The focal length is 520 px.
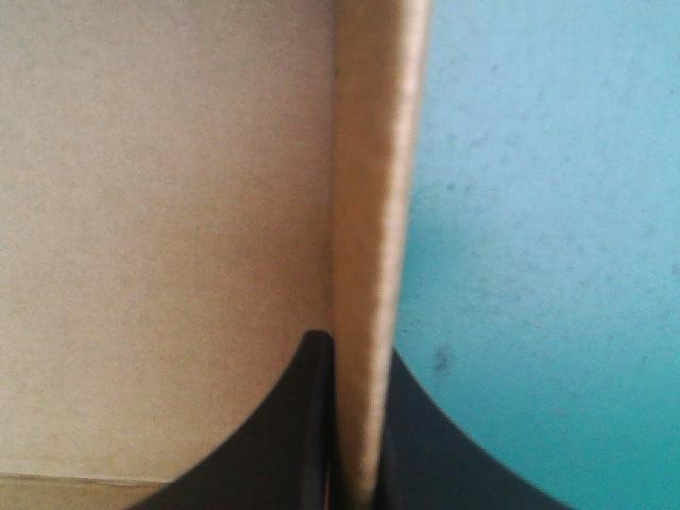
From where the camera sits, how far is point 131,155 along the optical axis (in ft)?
0.49

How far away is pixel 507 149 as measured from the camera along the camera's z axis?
0.533ft

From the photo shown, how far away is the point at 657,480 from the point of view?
18.6 centimetres

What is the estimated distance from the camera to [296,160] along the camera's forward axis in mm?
151

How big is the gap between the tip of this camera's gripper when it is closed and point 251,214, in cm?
5.6

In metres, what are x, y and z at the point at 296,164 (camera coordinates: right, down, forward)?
(-0.012, -0.019, 0.151)

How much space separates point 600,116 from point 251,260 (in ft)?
0.38

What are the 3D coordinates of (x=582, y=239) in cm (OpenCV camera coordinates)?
(7.8, 0.3, 16.9)

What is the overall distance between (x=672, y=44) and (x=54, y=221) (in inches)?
7.46

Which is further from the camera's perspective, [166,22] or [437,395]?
[437,395]

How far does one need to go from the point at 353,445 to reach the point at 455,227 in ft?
0.32

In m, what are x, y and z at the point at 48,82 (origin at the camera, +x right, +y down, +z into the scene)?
(-0.080, -0.041, 0.147)

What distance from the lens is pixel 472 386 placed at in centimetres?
17.9

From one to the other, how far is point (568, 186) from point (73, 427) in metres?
0.17

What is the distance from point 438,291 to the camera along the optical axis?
172 mm

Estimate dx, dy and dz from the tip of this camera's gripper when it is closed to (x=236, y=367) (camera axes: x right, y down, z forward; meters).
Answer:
(-0.034, 0.011, 0.043)

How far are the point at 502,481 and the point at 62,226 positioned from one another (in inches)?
5.47

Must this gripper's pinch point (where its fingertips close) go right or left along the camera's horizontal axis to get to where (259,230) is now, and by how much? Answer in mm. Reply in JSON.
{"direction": "left", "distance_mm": 25}

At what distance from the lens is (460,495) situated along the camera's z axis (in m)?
0.06

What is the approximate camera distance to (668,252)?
0.17 meters

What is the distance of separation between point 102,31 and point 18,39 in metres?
0.03

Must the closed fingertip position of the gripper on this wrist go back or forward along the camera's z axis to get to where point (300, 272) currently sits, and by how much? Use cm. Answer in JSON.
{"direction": "forward", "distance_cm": 3.6}

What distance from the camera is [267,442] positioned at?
2.96 inches

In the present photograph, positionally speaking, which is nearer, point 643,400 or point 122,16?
point 122,16
